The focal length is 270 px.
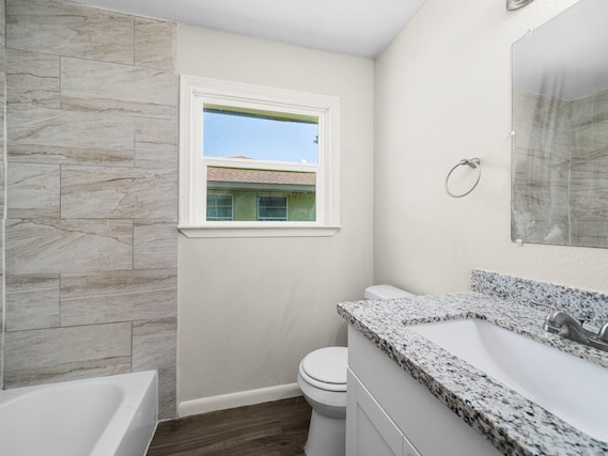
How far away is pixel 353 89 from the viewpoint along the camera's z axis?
198cm

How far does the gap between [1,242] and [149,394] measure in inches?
44.5

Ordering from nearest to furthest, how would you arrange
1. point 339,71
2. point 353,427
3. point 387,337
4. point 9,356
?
point 387,337
point 353,427
point 9,356
point 339,71

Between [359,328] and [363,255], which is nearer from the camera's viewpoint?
[359,328]

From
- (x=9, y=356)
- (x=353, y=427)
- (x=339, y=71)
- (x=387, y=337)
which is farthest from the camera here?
(x=339, y=71)

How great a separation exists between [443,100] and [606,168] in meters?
0.78

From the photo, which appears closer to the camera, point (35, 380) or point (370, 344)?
point (370, 344)

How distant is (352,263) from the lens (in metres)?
1.98

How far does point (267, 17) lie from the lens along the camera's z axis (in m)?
1.60

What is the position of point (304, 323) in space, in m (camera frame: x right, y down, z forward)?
(0.00, 0.67, 1.87)

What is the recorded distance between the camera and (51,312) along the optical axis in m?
1.47

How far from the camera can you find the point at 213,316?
170 cm

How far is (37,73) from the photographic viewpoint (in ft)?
4.74

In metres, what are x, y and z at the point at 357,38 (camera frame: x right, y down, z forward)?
(0.36, -1.27, 1.79)

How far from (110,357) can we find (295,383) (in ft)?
3.81

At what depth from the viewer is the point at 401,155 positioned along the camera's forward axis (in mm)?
1719

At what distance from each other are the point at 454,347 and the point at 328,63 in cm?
191

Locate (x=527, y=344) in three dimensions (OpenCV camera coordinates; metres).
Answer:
(0.63, 0.33, 0.76)

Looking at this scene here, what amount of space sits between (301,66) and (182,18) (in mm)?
779

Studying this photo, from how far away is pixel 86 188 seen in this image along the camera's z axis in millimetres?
1508

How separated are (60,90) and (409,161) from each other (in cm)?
204

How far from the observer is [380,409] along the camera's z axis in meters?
0.73

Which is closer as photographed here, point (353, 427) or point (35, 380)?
point (353, 427)
